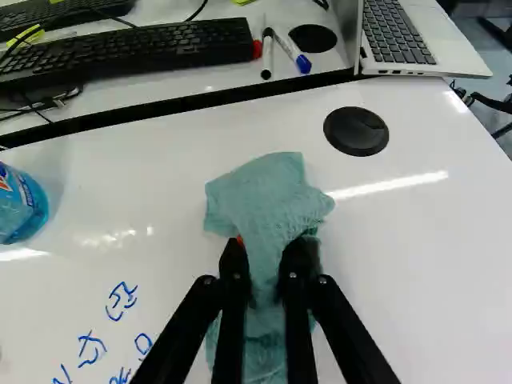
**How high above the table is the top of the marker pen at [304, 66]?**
Measured up from the table, the highest point of the marker pen at [304, 66] is at 1.9 centimetres.

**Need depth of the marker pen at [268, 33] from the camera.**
From the viewpoint of this photo, the marker pen at [268, 33] is 33.3 centimetres away.

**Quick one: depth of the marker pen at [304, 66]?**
From the lens, the marker pen at [304, 66] is about 30.3 centimetres away.

